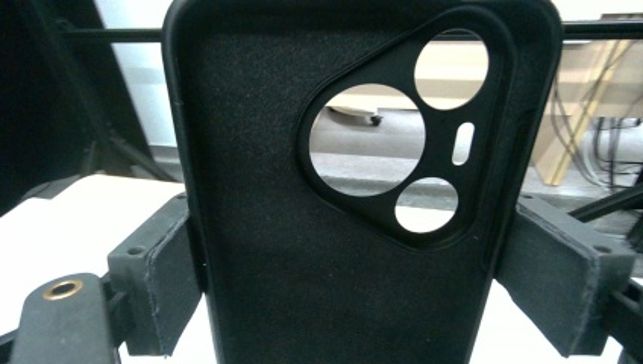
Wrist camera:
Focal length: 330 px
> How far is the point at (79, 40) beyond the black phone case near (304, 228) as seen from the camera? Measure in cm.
107.6
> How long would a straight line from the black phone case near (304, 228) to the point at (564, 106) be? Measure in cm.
147.2
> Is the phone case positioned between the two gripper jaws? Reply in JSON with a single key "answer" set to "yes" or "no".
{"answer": "yes"}
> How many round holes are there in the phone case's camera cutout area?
There are three round holes.
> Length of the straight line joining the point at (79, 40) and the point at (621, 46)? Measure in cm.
182.5
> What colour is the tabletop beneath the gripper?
The tabletop is white.
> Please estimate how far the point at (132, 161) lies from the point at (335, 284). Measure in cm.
164.1
